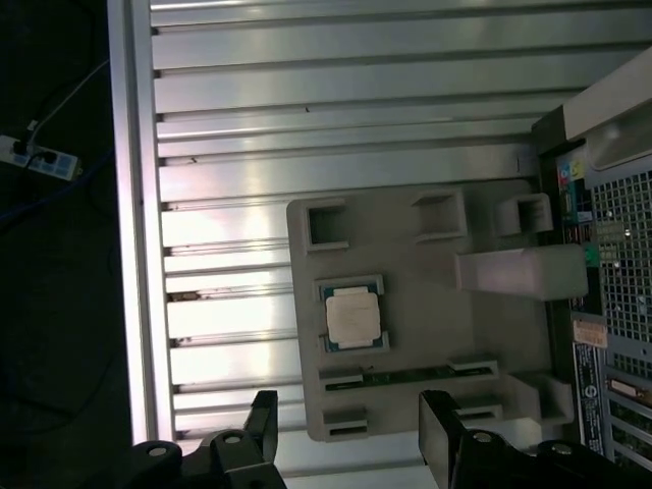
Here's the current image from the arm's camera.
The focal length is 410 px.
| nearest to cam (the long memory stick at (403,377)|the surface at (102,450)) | long memory stick at (403,377) |
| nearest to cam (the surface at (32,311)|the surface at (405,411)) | surface at (405,411) |
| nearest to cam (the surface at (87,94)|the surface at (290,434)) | surface at (290,434) |
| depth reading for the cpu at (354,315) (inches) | 13.0 |
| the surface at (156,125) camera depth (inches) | 13.9 |
